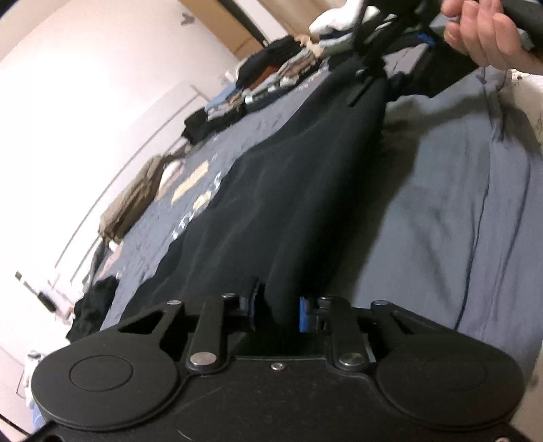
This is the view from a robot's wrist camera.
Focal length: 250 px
### I'd like the distance from the camera to the spot at x=143, y=68.
147.0 centimeters.

### I'd like the distance from the camera to the spot at x=362, y=55.
16.5 centimeters.

### I'd like the distance from the camera to the spot at x=391, y=292.
12.3 centimeters.

### I'd like the distance from the camera to the spot at x=297, y=372.
5.6 centimeters.

